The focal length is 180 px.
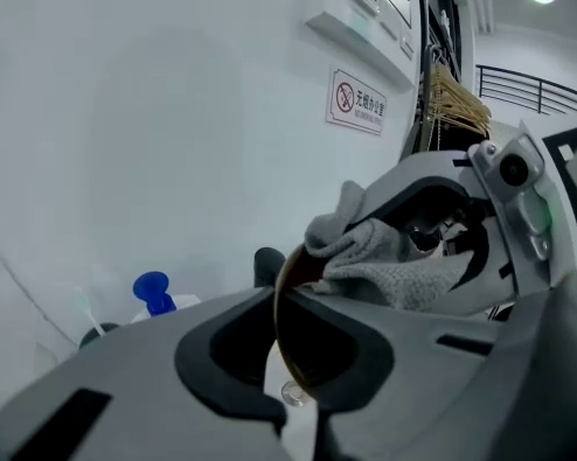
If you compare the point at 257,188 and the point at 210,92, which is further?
the point at 257,188

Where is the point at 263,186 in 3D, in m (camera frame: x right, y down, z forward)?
(-0.044, -0.077, 0.298)

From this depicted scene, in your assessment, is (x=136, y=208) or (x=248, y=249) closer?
(x=136, y=208)

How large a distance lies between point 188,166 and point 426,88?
29.13 inches

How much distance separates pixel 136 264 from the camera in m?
0.222

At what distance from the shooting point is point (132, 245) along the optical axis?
0.207m

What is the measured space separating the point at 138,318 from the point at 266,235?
25.3 cm

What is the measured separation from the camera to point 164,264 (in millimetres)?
251

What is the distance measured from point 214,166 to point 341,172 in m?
0.300

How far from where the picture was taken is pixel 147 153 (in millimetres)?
170

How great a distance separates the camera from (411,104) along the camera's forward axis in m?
0.463

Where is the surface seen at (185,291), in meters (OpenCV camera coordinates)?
(-0.190, 0.119, 0.297)

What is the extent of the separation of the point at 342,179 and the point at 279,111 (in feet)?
0.781

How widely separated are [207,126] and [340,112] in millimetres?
282

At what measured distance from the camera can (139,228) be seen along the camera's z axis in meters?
0.205

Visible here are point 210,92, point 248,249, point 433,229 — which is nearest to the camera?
point 433,229

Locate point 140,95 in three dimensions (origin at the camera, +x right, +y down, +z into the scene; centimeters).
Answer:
(-17.5, -15.4, 12.9)

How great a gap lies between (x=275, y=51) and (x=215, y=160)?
0.200 m

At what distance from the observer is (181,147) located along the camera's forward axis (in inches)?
7.59

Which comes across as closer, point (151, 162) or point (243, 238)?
point (151, 162)

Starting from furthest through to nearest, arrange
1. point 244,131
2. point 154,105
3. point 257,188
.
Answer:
point 257,188
point 244,131
point 154,105

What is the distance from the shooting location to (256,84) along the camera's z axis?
205 millimetres

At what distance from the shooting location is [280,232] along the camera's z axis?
0.374 metres
